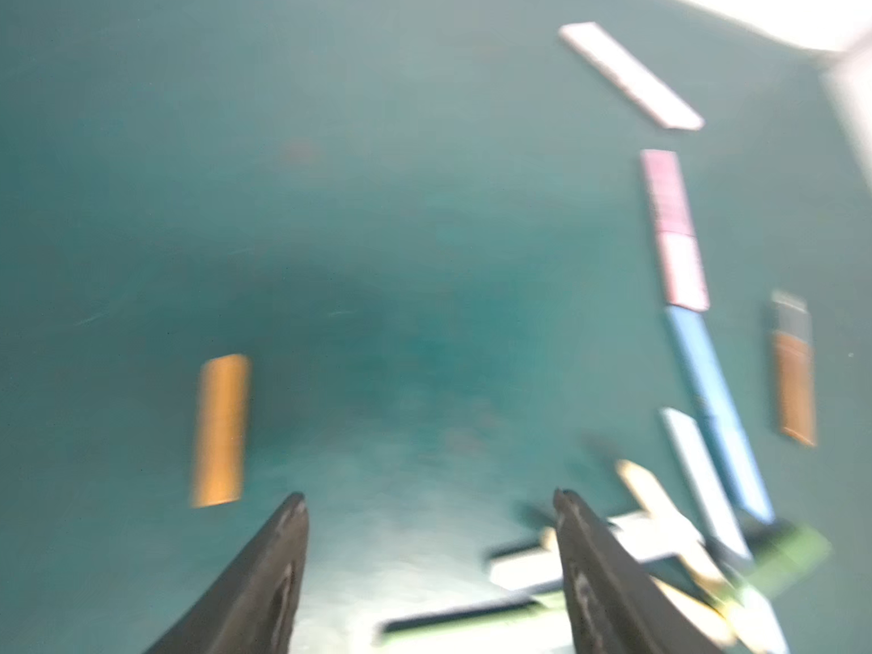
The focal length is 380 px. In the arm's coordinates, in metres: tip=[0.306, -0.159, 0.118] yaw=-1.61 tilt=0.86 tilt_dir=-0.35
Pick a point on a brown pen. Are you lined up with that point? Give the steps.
Brown pen: at (793, 319)
Where the gripper would land if lowered vertically: (350, 482)
Gap right in the image ≈ 0.408 m
Gap up in the image ≈ 0.117 m
Image right, in the arm's axes = (cos(yaw), sin(yaw)) = (cos(-1.61), sin(-1.61)) = (-0.039, -0.999)
Image up, in the arm's axes = (-sin(yaw), cos(yaw)) = (0.999, -0.039)
Move = gap right * image right + gap up * image up = 0.408 * (-0.039, -0.999) + 0.117 * (0.999, -0.039) = (0.101, -0.412) m
New position = tip + move = (0.306, -0.159) + (0.101, -0.412) = (0.407, -0.571) m
Length of the move = sqrt(0.101^2 + (-0.412)^2) = 0.424 m
Lined up (within 0.02 m)? 0.424 >= 0.02, so no
